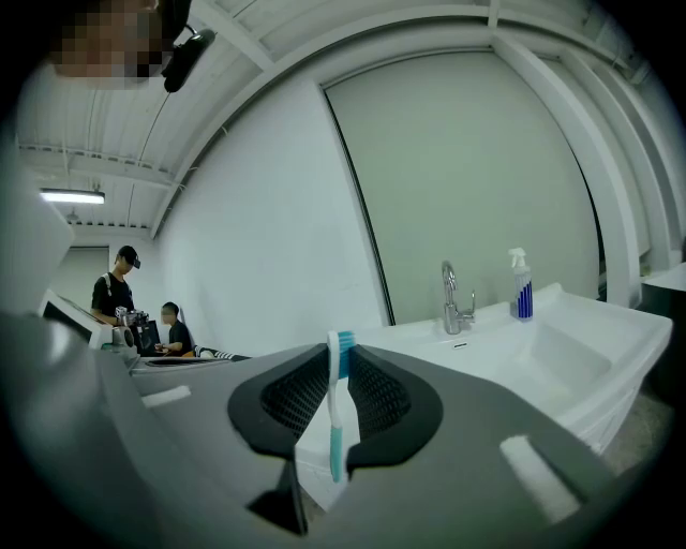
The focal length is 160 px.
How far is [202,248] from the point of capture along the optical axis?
126.4cm

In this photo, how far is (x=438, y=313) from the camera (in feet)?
2.342

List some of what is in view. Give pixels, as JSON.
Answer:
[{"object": "toothbrush", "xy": [334, 413]}]

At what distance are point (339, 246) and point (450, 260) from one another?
1.769ft

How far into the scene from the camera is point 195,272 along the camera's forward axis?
4.382 ft

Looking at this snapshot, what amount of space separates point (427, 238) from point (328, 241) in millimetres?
480

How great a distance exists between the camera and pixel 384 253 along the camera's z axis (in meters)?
0.805

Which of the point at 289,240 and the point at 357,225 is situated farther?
the point at 289,240

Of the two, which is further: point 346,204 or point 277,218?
point 277,218

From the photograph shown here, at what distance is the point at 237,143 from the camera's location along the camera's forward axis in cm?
108.7

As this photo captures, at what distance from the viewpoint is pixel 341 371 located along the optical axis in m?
0.100

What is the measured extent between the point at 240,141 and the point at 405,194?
4.852 ft

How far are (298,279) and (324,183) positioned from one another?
0.503 metres

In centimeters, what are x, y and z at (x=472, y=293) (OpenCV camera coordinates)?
(62.4, 11.2, 65.9)

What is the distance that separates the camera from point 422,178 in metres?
0.730

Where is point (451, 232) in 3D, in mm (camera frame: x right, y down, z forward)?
(529, -185, 692)

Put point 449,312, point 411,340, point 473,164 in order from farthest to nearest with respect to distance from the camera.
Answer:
point 473,164, point 411,340, point 449,312

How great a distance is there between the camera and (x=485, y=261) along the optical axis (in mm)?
636
